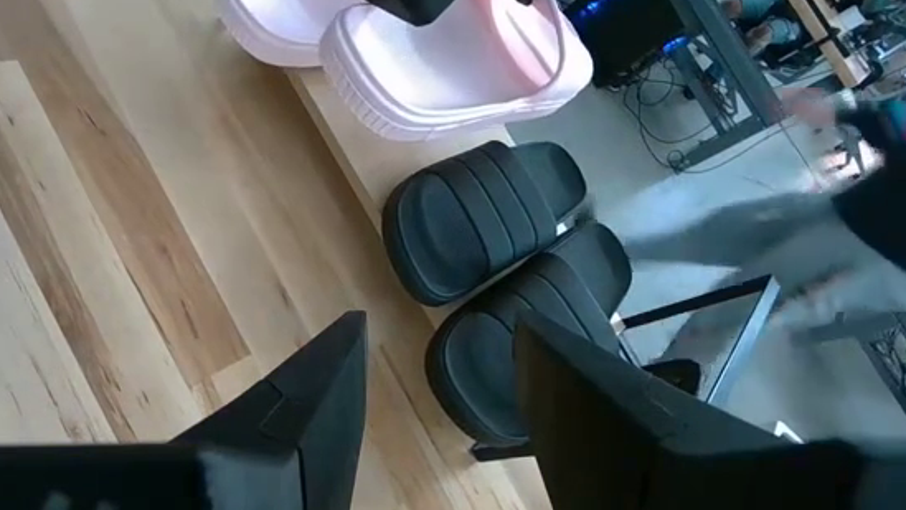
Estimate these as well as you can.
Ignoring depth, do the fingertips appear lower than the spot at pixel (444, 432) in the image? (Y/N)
N

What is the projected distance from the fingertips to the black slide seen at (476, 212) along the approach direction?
0.257m

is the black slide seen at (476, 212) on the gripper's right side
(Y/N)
Y

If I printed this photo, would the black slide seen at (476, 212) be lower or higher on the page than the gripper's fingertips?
higher

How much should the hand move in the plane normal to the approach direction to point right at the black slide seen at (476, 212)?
0.043m to the right and 0.056m down

